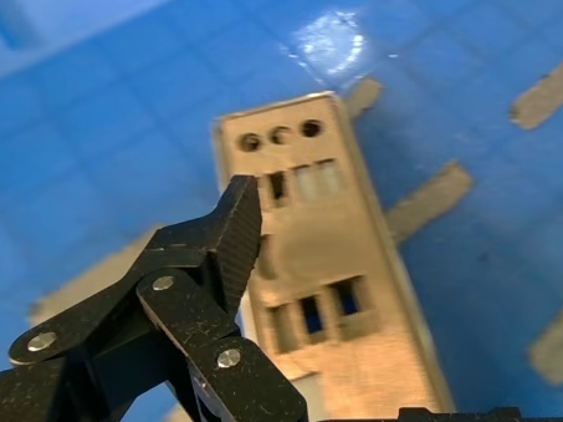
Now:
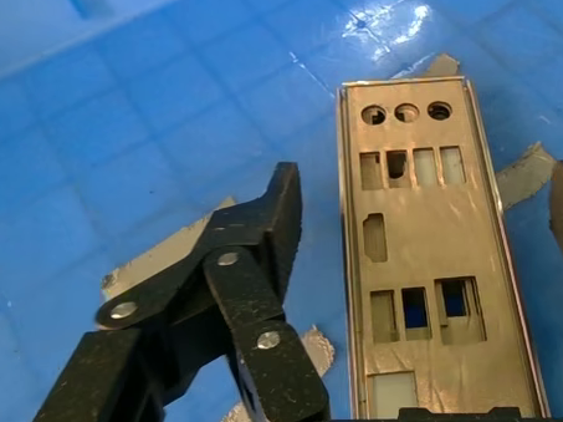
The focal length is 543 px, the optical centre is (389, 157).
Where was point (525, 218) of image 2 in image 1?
[442, 234]
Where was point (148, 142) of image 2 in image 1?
[78, 172]
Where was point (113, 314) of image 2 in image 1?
[30, 347]
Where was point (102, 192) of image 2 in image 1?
[31, 222]
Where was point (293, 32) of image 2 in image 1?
[224, 60]
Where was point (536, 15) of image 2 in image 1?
[456, 39]
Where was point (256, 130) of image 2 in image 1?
[185, 156]
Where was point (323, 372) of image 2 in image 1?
hidden
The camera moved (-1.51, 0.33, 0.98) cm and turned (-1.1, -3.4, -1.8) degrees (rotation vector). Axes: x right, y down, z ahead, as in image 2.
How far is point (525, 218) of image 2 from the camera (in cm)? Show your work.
In image 1: (442, 234)
Lens distortion: small
Without the rotation = (442, 234) rotated by (1.1, 3.4, 1.8) degrees = (472, 226)
Parallax in x = 472 − 525 = -53 px
Pixels from centre = 472 − 389 = 83 px
Depth = (focal length × move right − pixels from centre × move ahead) ÷ parallax = (543 × (-1.51) − 83 × 0.98) ÷ (-53) = (-819.93 − 81.34) ÷ (-53) = -901.27 ÷ (-53) = 17.0 cm
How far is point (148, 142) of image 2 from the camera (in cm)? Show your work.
In image 1: (78, 172)
Lens distortion: small
Without the rotation = (78, 172) rotated by (1.1, 3.4, 1.8) degrees = (119, 152)
Parallax in x = 119 − 148 = -29 px
Pixels from centre = 119 − 389 = -270 px
Depth = (focal length × move right − pixels from centre × move ahead) ÷ parallax = (543 × (-1.51) − (-270) × 0.98) ÷ (-29) = (-819.93 − (-264.6)) ÷ (-29) = -555.33 ÷ (-29) = 19.1 cm
